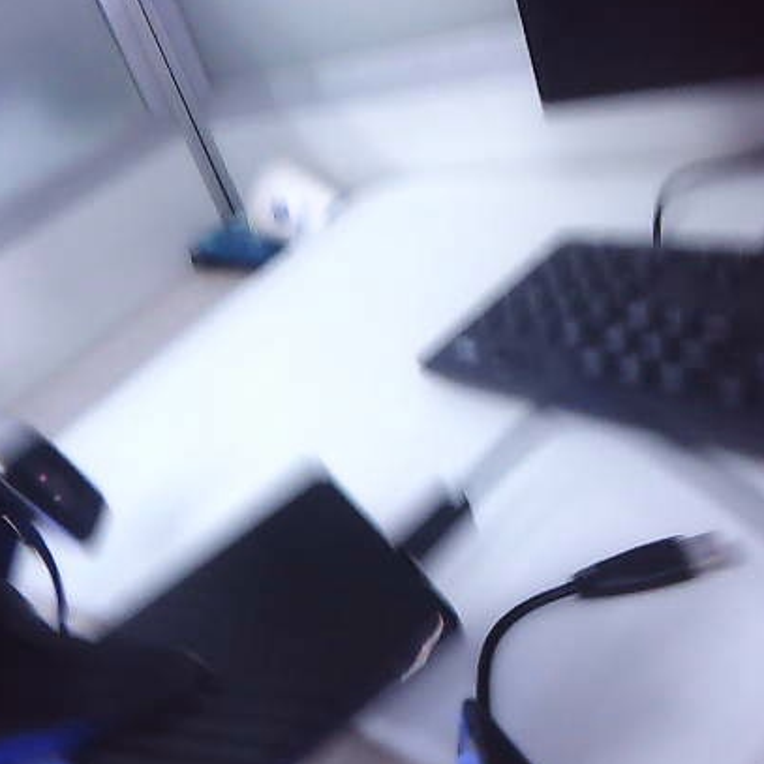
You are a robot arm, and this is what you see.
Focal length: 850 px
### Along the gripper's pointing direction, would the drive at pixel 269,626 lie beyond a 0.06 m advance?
Yes

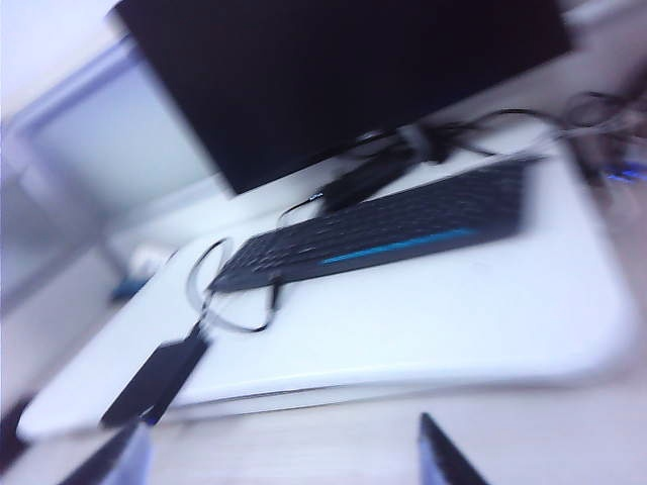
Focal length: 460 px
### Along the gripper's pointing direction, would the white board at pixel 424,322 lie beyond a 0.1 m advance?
Yes

